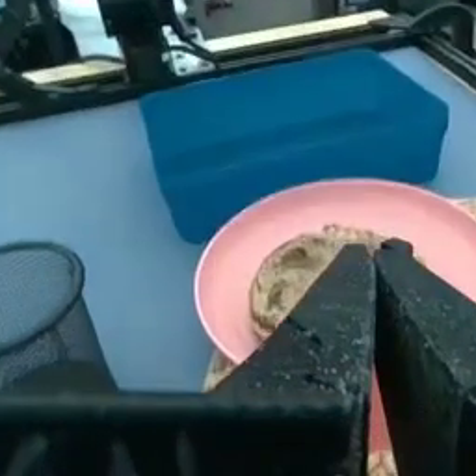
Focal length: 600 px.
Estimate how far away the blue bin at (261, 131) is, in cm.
58.2
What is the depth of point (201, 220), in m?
0.477
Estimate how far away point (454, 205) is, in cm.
42.4
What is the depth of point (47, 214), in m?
0.552
